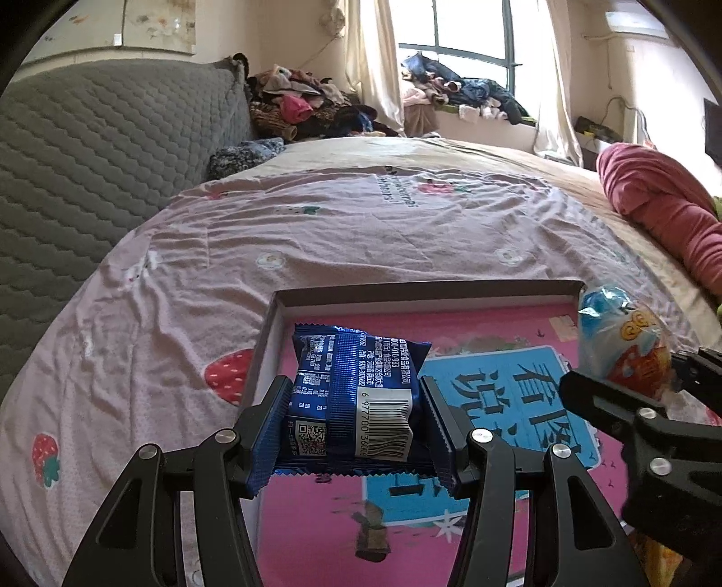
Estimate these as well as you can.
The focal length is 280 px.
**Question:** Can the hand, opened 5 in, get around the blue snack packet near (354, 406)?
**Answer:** Yep.

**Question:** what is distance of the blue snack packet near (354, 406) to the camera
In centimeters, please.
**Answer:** ~10.0 cm.

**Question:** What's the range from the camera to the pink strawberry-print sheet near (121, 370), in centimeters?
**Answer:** ~19.5 cm.

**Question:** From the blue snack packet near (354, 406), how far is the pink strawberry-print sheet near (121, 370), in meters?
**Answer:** ~0.249 m.

